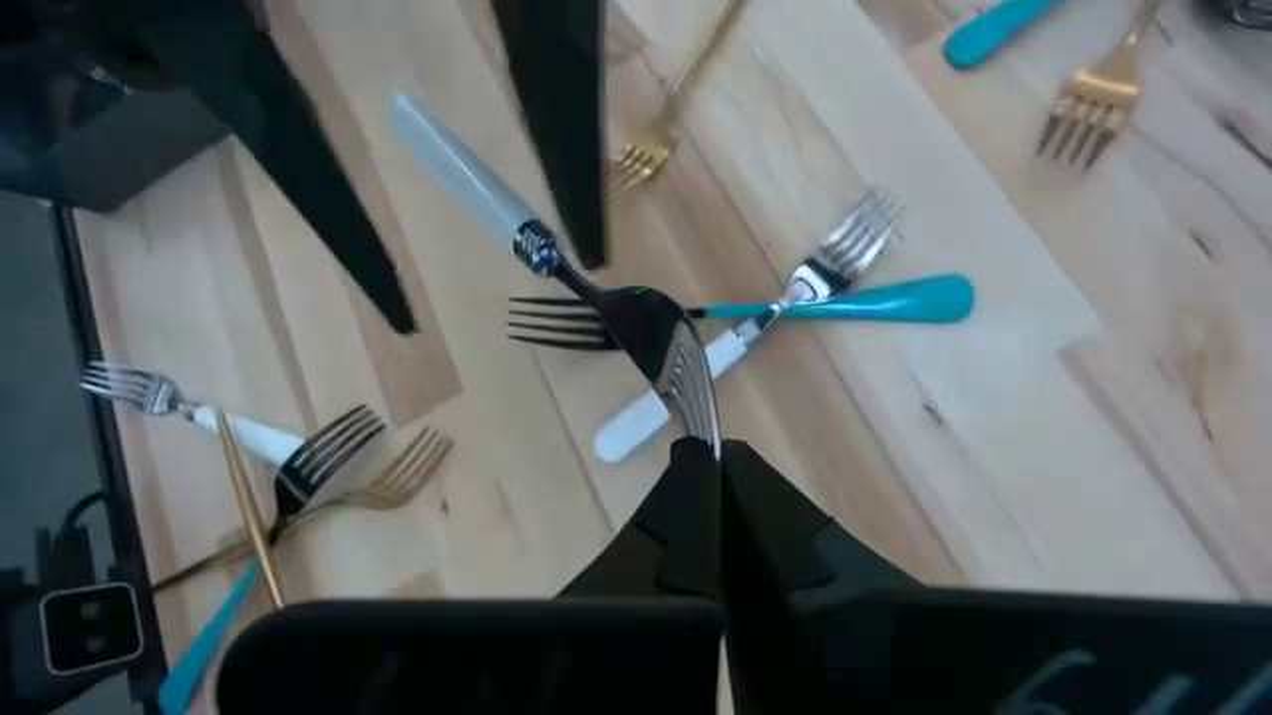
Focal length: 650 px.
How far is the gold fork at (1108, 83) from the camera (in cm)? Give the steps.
True span ≈ 2.5 cm
Edge pixels: (1084, 67), (1135, 101)
Apparent span = √((1135 - 1084)² + (101 - 67)²) = 61 px
Depth = focal length · true span / apparent span = 650 · 2.5 / 61 = 26.6 cm
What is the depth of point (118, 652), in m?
0.341
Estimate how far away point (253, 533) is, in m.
0.342
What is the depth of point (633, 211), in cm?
32.4
